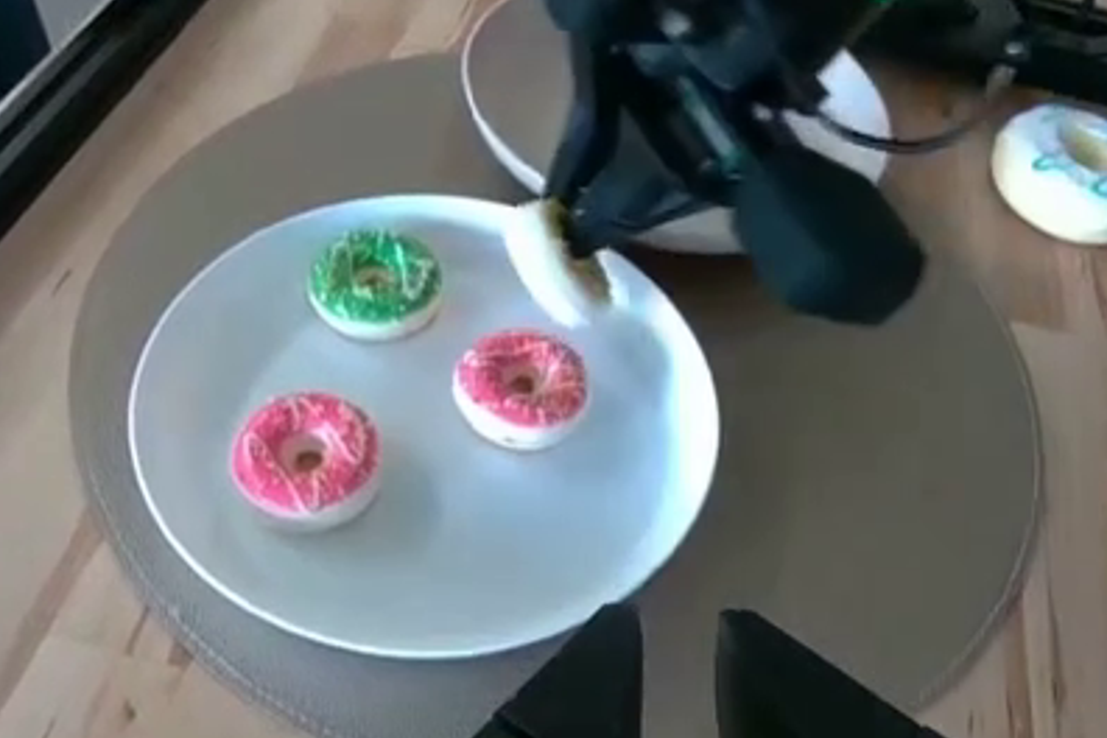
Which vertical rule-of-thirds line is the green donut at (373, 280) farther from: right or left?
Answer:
right
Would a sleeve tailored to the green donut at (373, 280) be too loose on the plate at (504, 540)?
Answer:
no
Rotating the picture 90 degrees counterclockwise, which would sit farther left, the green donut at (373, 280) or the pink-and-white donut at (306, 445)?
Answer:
the green donut
